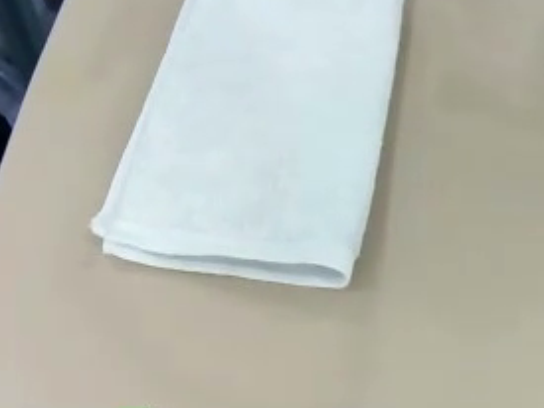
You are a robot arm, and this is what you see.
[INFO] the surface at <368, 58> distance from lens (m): 0.53
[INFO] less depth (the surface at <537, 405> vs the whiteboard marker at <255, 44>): Can't see any whiteboard marker
